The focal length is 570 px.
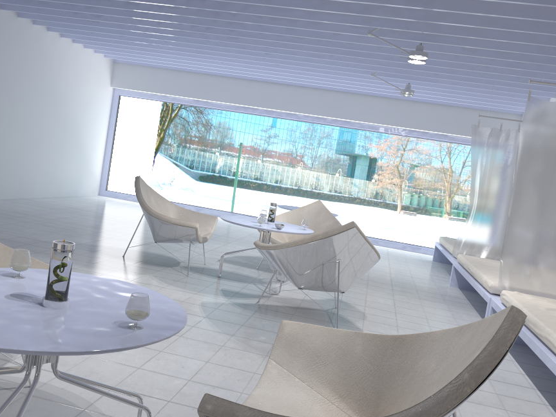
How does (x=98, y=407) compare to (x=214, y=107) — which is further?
(x=214, y=107)

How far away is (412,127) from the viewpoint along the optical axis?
9.37 metres

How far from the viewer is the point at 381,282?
613 cm

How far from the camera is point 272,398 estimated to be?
6.01 feet

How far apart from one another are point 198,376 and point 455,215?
9168 millimetres

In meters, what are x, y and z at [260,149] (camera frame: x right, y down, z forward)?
(-0.36, -1.20, 11.63)

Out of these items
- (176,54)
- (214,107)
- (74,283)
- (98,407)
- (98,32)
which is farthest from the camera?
(214,107)

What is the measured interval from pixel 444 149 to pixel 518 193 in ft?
22.4

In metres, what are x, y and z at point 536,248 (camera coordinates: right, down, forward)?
(1.95, 0.30, 4.38)

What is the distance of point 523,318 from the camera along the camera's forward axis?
5.09 feet

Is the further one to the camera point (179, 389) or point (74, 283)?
point (179, 389)

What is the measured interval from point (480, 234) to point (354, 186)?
192 inches

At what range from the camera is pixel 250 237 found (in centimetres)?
809

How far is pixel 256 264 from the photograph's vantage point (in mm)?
5976

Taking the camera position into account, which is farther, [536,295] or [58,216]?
[58,216]

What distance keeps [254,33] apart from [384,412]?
5.45 metres

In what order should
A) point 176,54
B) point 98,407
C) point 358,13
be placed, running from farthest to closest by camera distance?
point 176,54 > point 358,13 > point 98,407

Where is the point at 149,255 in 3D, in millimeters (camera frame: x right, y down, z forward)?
(-1237, 454, 5456)

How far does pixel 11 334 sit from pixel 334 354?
1104 millimetres

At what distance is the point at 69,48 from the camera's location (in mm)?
8766

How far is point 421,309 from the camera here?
16.6ft

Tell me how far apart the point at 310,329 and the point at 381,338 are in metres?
0.26

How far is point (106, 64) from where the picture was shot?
393 inches
